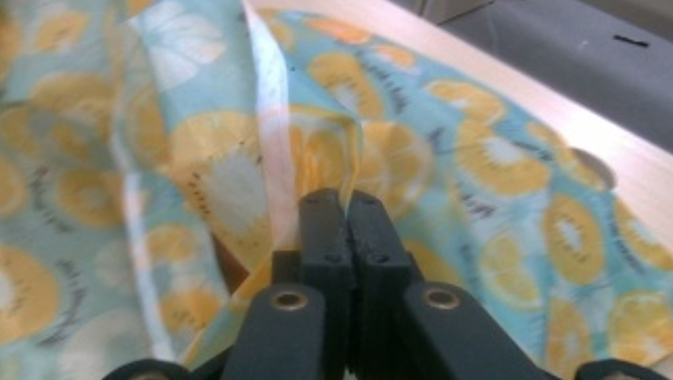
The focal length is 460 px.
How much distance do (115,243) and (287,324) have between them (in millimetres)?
190

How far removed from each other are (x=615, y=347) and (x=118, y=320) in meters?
0.23

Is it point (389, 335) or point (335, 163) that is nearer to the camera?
point (389, 335)

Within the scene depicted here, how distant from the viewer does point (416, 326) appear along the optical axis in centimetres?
6.6

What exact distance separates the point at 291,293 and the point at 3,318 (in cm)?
19.2

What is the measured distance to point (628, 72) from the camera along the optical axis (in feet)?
6.30

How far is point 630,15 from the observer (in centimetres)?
139.3

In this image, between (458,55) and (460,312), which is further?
(458,55)

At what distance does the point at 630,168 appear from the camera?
373 mm

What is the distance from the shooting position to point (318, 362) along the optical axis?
5.7cm

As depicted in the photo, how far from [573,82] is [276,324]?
6.553 feet

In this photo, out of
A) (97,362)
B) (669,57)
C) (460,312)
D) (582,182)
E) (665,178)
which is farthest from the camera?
(669,57)

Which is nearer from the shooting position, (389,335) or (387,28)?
(389,335)

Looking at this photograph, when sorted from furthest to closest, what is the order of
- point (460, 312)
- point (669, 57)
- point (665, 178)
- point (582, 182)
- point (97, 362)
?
point (669, 57)
point (665, 178)
point (582, 182)
point (97, 362)
point (460, 312)

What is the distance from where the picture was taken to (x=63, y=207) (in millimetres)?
223

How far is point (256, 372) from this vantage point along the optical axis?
0.178 ft

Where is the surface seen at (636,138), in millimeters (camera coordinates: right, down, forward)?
(248, -43, 401)

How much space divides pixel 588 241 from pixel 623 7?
1455mm

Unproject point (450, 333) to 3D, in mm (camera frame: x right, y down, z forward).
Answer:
(15, 20, 64)

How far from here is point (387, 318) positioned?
0.257ft

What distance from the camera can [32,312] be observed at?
196mm

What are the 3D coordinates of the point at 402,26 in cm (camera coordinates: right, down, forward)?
(6.5, -16.6, 46.8)

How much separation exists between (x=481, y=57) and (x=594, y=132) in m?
0.12
